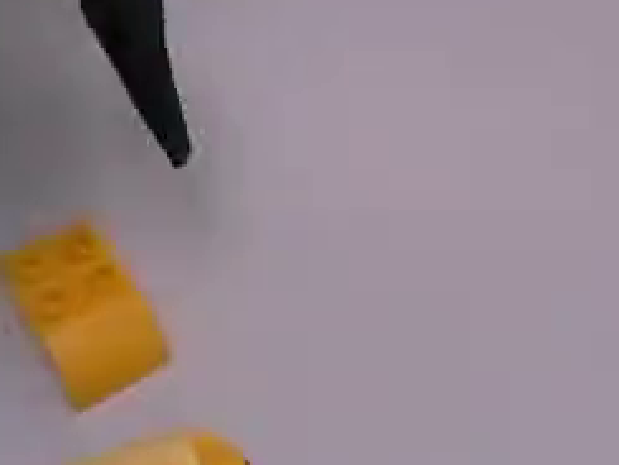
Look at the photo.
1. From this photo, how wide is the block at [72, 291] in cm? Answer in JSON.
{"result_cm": 3.1}
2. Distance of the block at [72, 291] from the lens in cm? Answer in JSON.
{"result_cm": 29.8}
